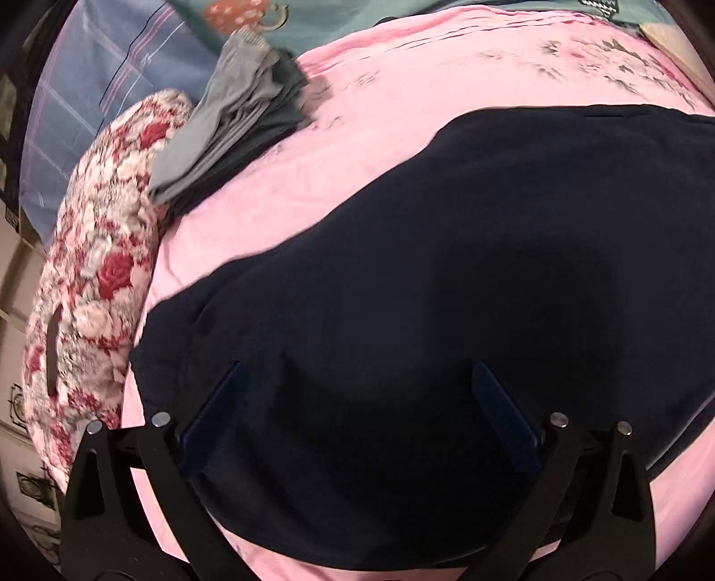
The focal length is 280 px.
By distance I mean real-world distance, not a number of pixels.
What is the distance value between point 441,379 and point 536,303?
0.176ft

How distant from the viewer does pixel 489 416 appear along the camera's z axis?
0.088m

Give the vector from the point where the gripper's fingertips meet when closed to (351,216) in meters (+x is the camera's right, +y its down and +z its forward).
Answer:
(-0.002, -0.070, 0.008)

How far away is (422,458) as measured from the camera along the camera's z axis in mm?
94

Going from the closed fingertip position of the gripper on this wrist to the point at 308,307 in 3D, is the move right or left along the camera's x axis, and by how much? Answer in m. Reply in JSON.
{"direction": "left", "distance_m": 0.023}

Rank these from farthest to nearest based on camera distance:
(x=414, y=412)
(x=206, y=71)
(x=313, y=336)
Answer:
(x=206, y=71) → (x=313, y=336) → (x=414, y=412)

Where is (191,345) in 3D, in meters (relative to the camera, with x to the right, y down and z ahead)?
(-0.100, 0.037, 0.143)

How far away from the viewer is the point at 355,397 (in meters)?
0.107

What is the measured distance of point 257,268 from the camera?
0.485 ft

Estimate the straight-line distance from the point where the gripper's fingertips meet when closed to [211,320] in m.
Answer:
0.088

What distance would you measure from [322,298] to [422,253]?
0.162 ft

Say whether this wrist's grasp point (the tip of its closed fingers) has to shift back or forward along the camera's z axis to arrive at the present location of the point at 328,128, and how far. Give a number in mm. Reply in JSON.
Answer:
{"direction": "forward", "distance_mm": 147}

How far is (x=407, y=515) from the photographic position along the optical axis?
8.4 cm

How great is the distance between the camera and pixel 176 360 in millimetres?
138

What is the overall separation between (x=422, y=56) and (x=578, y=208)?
0.327m

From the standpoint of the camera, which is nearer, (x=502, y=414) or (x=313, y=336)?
(x=502, y=414)

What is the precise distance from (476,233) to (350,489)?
0.128 m

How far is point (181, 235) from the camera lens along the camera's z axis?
1.084ft

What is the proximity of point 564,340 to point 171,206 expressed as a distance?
45.9 centimetres

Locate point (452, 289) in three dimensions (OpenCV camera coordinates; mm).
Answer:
(41, 2, 112)

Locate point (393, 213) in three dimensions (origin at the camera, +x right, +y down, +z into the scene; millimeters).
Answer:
(18, -35, 131)

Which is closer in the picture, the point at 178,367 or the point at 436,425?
the point at 436,425

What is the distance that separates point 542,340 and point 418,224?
78mm

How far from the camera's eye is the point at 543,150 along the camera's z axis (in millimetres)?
119

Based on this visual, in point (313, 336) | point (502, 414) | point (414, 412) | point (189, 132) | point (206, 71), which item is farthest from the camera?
point (206, 71)

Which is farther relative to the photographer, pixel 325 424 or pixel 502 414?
pixel 325 424

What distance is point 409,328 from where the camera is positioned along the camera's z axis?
0.363 ft
